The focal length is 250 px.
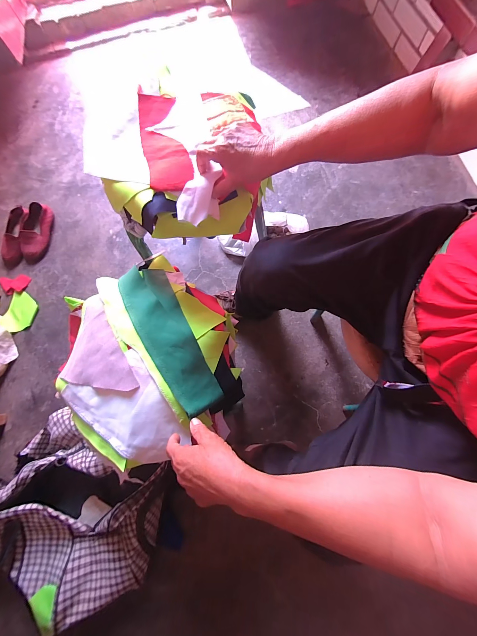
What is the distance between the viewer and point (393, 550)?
225 millimetres

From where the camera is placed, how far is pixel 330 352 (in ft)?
2.46

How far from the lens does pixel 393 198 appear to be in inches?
34.75

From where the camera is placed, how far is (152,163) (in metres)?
0.42

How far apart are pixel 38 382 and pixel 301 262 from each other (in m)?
0.87

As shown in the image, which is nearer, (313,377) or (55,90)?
(313,377)

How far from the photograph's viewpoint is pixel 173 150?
424 mm

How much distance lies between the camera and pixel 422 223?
0.35 metres

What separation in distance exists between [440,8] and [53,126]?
4.986 feet

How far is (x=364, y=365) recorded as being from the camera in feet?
1.51

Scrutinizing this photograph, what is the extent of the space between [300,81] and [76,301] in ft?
4.29

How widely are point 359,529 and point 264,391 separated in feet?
1.62

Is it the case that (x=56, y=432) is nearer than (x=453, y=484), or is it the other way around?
(x=453, y=484)

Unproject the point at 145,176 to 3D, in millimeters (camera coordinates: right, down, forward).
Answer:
(-153, -235, 410)

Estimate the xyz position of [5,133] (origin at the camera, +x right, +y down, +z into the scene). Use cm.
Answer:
(-103.5, -81.9, 109.9)

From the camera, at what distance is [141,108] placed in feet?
1.46

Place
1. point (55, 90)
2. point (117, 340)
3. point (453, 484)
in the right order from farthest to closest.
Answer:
point (55, 90) → point (117, 340) → point (453, 484)

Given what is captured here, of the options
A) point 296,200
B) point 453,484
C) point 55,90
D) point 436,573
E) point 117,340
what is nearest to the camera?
point 436,573

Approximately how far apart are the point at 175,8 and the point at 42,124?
0.89 m

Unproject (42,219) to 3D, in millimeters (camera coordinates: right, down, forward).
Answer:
(-720, -361, 907)

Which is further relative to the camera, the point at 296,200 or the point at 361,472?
the point at 296,200

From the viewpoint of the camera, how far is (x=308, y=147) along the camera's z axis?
33.3 centimetres

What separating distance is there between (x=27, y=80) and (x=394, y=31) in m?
1.69
